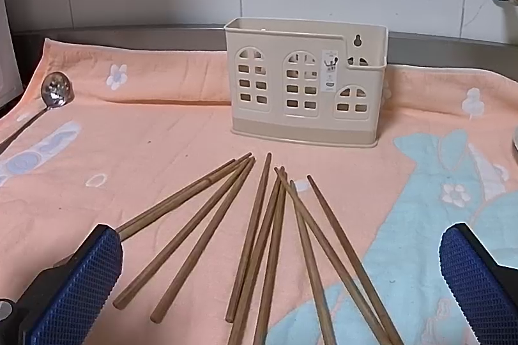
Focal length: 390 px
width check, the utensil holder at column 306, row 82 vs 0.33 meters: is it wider no
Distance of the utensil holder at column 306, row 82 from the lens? 46.1 centimeters
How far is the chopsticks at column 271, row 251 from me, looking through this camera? 32.8 centimeters
